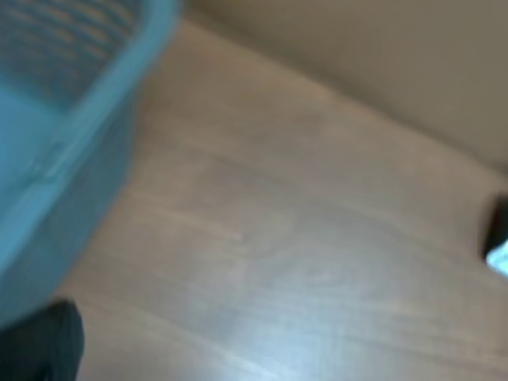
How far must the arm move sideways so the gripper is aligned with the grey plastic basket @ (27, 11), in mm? 232 mm left.
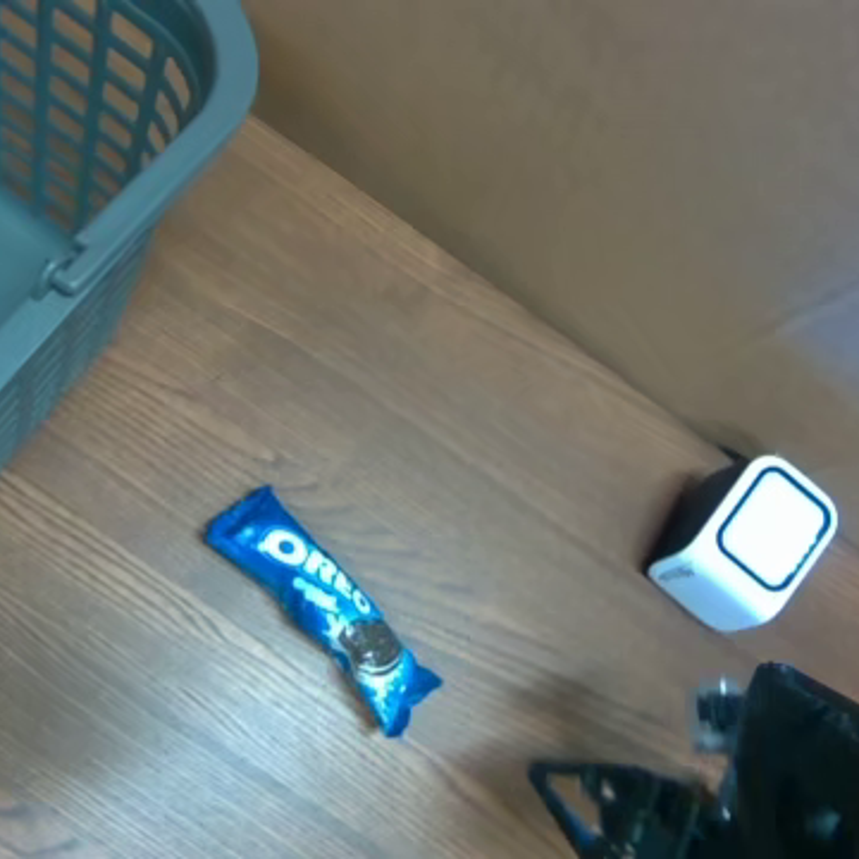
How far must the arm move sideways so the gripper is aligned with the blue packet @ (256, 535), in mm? 46 mm left.
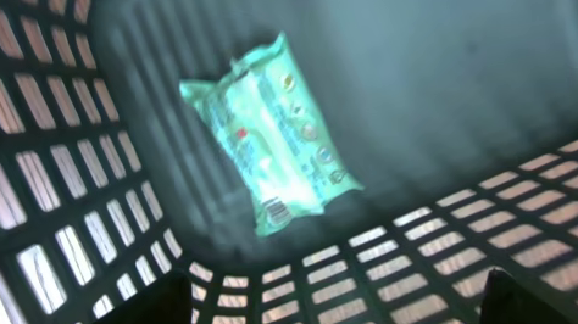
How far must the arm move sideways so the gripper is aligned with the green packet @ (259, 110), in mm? 52 mm left.
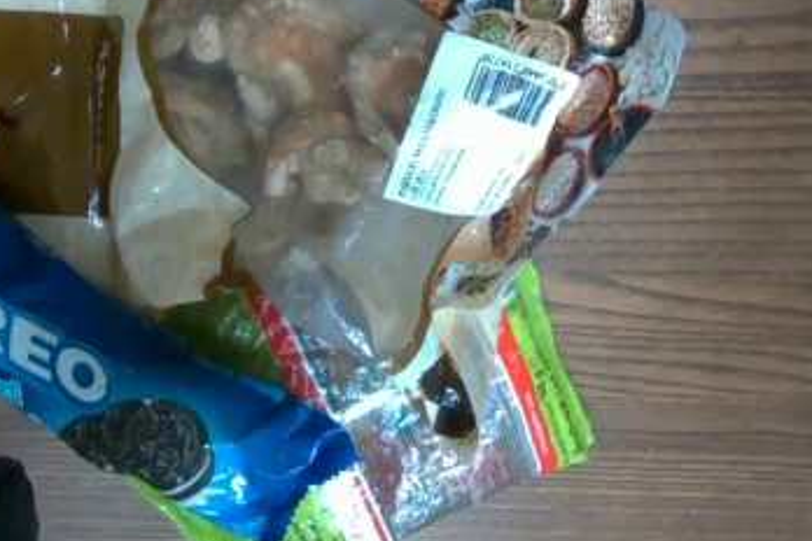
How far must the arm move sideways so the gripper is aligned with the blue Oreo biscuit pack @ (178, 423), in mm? 74 mm left.
